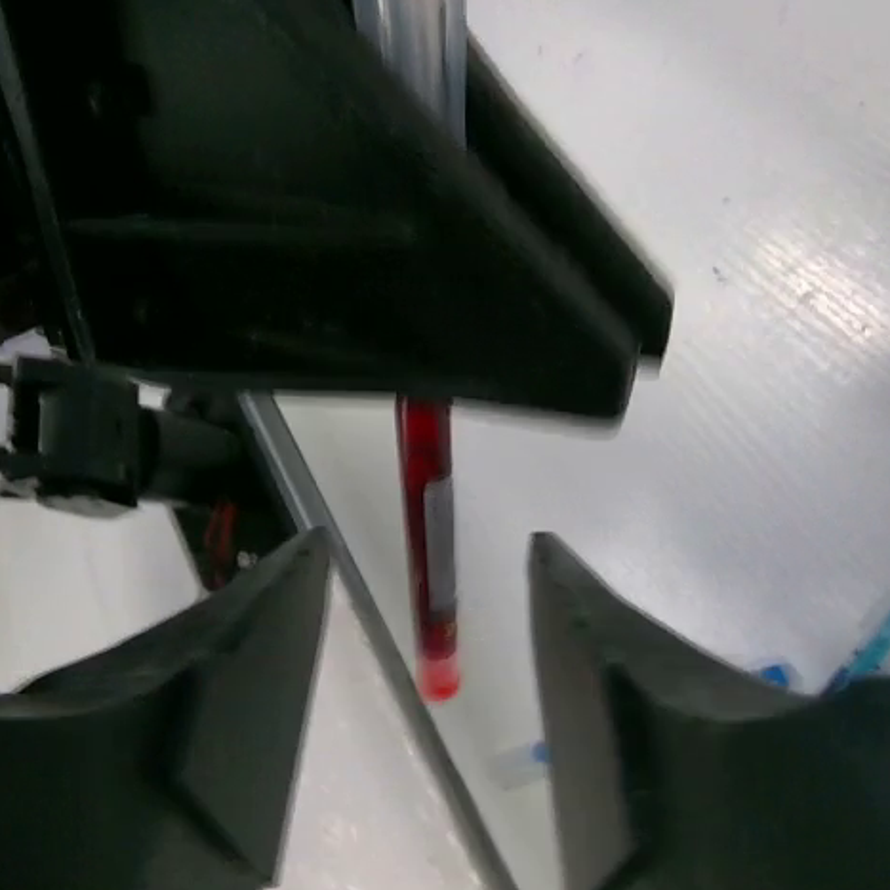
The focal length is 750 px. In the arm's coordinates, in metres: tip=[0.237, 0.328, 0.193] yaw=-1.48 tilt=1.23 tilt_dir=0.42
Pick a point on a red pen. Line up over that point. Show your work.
Red pen: at (429, 526)
Spot straight below the gripper: (761, 583)
Error right in the image ~ 0.009 m, ignoring height (the point only appears left of the landing spot because of the viewpoint)
Error up in the image ~ 0.003 m
Image right, in the arm's axes = (cos(yaw), sin(yaw)) = (cos(-1.48), sin(-1.48)) = (0.091, -0.996)
Image up, in the arm's axes = (-sin(yaw), cos(yaw)) = (0.996, 0.091)
Move = error right * image right + error up * image up = 0.009 * (0.091, -0.996) + 0.003 * (0.996, 0.091) = (0.004, -0.009) m
Goal = tip + move = (0.237, 0.328) + (0.004, -0.009) = (0.241, 0.319) m
Distance to move = sqrt(0.004**2 + (-0.009)**2) = 0.010 m
Already lined up (within 0.02 m)? 0.010 < 0.02, so yes
